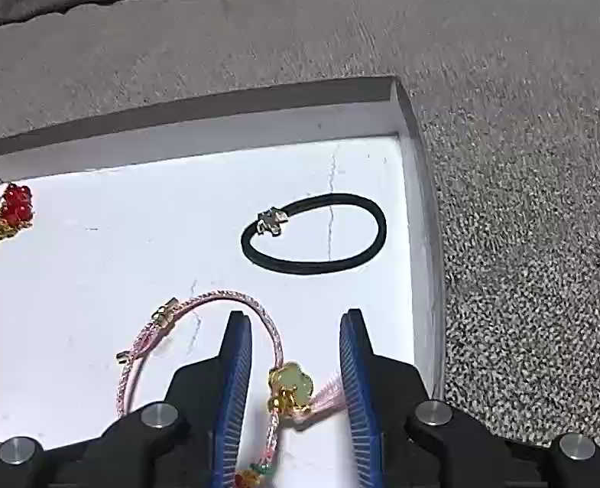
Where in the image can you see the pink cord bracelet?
(212, 346)

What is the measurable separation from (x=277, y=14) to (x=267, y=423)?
425mm

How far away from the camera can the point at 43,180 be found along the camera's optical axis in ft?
0.93

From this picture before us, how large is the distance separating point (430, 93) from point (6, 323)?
0.28 meters

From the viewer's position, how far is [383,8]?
0.42 meters

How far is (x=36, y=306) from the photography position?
20.1cm

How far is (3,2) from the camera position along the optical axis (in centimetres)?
66.8

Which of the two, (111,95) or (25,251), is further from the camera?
(111,95)

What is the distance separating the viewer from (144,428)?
7.7 cm

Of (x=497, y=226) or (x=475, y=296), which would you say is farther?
(x=497, y=226)

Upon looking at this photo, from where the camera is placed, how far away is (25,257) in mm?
228

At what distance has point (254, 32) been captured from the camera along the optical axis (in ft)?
1.37

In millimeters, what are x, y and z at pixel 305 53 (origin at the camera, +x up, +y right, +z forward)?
(155, 5, 363)

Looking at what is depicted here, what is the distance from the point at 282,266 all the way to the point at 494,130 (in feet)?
0.50

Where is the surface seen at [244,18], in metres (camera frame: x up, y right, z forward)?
(0.238, -0.059, 0.457)

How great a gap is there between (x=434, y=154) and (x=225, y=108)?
4.52 inches

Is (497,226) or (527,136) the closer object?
(497,226)

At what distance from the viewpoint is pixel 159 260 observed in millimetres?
211
